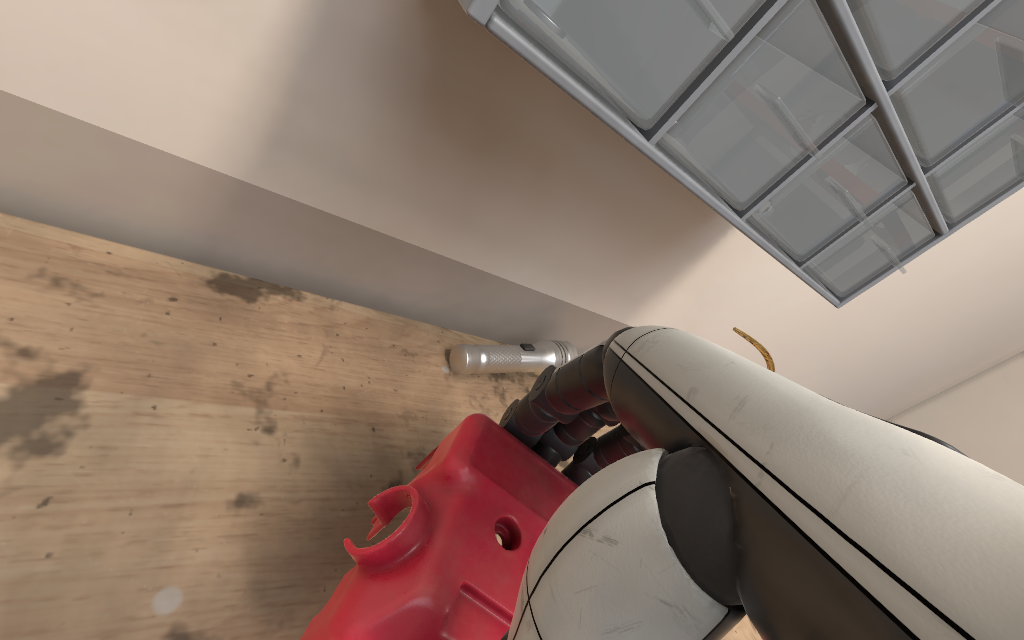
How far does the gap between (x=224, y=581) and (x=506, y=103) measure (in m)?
0.350

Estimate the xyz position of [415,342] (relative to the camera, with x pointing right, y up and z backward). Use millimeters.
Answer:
(-94, -22, -438)

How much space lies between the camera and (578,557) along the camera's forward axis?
98 mm

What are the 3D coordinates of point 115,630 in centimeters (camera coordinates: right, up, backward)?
(-17.6, -13.8, -19.8)

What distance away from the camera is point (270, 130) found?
1.014 feet

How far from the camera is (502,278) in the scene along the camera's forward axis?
19.01 inches

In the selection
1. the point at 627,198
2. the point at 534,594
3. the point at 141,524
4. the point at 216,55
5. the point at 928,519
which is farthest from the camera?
the point at 627,198

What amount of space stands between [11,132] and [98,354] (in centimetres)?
14.7

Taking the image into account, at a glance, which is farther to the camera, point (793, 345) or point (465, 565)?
point (793, 345)

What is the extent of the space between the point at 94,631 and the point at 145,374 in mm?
135

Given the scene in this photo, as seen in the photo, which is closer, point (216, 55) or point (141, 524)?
point (141, 524)

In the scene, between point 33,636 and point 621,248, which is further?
point 621,248

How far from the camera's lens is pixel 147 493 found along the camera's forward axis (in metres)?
0.236

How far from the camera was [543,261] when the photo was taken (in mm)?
480

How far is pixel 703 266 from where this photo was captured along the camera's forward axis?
0.564 m

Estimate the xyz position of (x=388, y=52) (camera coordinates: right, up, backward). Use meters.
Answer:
(-0.081, 0.175, -0.292)

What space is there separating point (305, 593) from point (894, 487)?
28.3 centimetres

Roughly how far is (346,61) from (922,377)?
1.578 meters

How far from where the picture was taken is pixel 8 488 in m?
0.206

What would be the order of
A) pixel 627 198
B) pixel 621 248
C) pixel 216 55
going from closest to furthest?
pixel 216 55, pixel 627 198, pixel 621 248

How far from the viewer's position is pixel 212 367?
300mm

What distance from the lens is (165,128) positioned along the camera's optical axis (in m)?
0.291

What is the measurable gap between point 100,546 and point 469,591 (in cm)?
18.2
